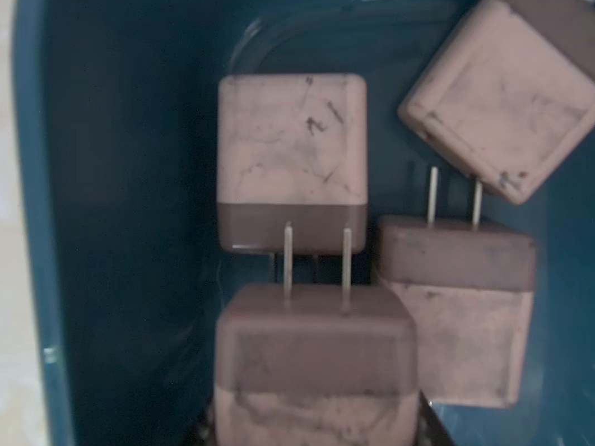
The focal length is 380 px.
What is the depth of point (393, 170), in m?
0.121
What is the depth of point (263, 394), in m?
0.072
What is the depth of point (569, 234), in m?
0.124
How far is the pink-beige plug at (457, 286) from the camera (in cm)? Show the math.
Real span ≈ 4.1 cm
Opposite edges: (375, 279), (534, 294)
Apparent span = √((534 − 375)² + (294 − 279)²) = 160 px
Depth = focal length × real span / apparent span = 380 × 4.1 / 160 = 9.7 cm
